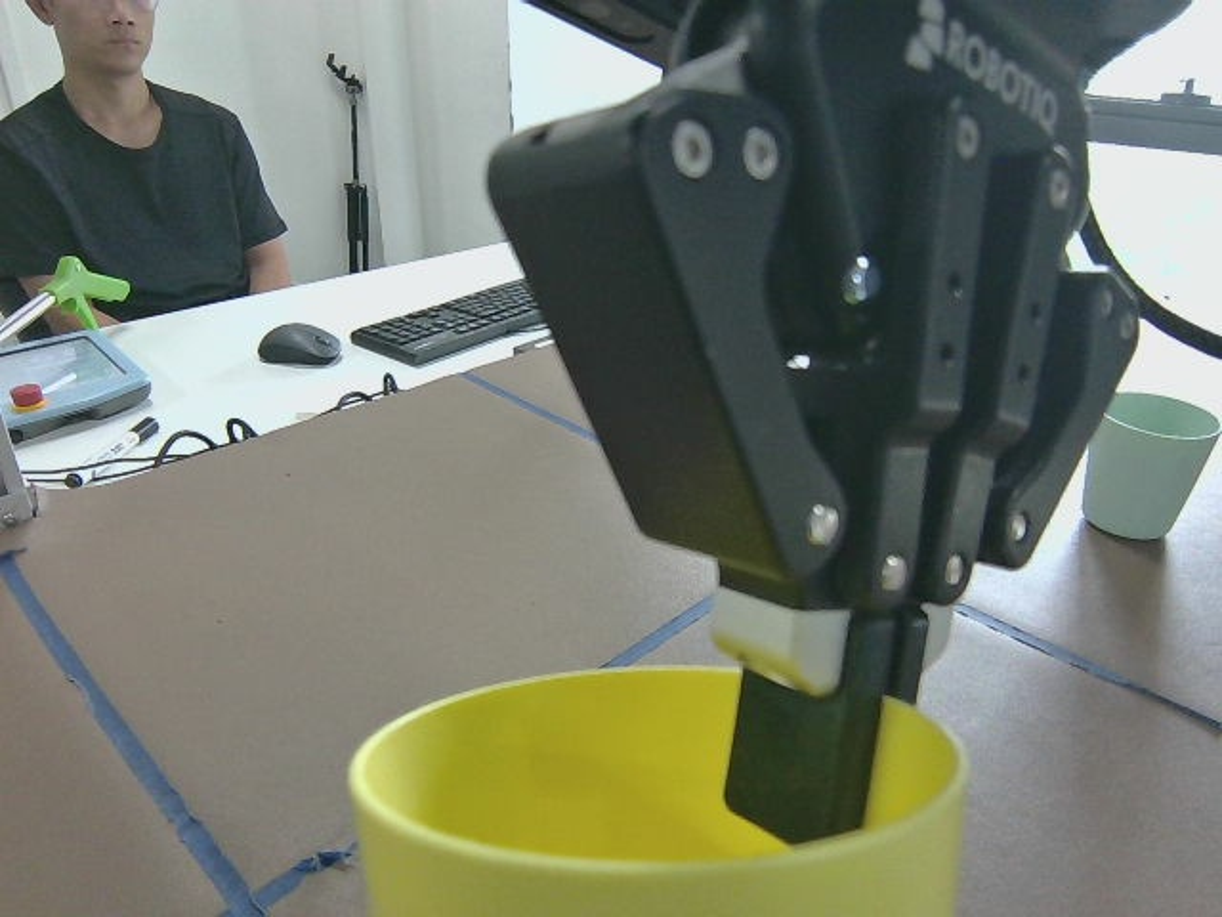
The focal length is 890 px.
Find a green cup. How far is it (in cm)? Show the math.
Position in the image: (1152, 444)
Opposite edges: (1109, 531), (1174, 399)
Span in the image = √((1174 − 1109)² + (531 − 399)²) = 147 px
Physical span ≈ 10.2 cm
Depth = focal length × physical span / span in the image = 890 × 10.2 / 147 = 61.8 cm
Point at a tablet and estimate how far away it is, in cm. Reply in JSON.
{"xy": [86, 381], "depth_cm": 100.2}
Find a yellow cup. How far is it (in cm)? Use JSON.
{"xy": [558, 793], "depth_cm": 15.7}
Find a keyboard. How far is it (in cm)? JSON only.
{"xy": [464, 323], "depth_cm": 121.5}
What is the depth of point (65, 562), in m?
0.567
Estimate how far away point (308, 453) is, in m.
0.705
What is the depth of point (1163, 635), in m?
0.512
